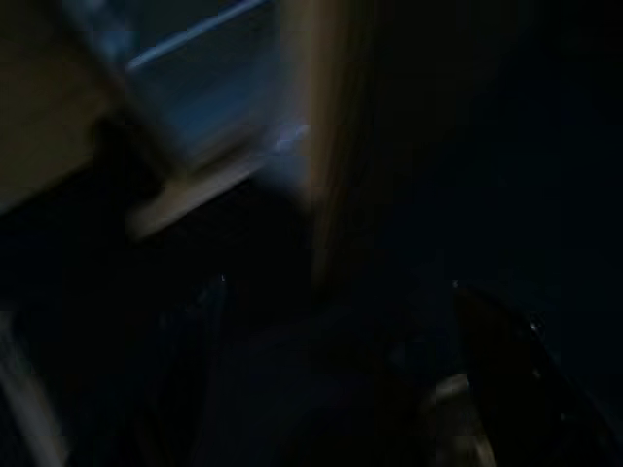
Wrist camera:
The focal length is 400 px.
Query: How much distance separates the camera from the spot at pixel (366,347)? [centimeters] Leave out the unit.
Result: 81.6
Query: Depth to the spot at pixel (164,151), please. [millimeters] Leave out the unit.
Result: 818
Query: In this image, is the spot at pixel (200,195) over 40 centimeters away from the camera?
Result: Yes.
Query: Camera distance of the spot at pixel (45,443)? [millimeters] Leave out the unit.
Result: 780
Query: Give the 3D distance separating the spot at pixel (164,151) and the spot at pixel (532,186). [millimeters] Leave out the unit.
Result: 821
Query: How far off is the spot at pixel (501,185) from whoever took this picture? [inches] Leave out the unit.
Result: 36.1
